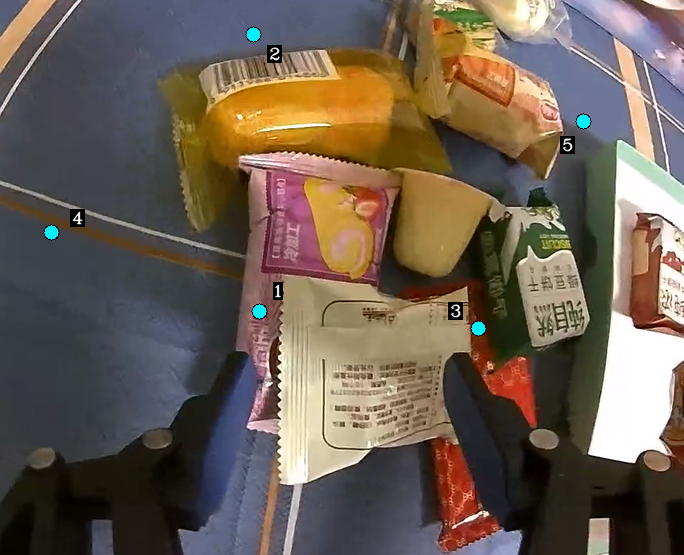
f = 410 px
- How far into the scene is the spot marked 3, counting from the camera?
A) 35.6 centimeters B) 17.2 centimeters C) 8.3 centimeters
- B) 17.2 centimeters
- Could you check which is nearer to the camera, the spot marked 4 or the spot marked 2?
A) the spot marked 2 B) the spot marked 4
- B) the spot marked 4
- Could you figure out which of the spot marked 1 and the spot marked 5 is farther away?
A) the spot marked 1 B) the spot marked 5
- B) the spot marked 5
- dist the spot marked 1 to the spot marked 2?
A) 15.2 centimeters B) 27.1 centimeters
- A) 15.2 centimeters
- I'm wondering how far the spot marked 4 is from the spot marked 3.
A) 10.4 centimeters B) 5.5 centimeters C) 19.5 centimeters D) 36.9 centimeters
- C) 19.5 centimeters
